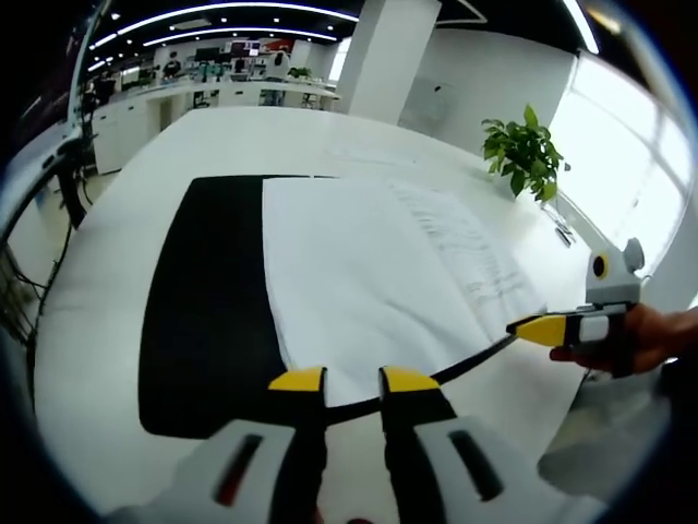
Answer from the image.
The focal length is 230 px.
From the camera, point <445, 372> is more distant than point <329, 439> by five centimetres.
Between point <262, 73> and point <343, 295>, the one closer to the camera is point <343, 295>.
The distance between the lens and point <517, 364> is nineteen centimetres.
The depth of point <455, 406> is fifteen centimetres.
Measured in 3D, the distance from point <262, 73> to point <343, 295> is four hundred eighty-seven centimetres.
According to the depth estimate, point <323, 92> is one hundred ninety-nine centimetres from the camera.
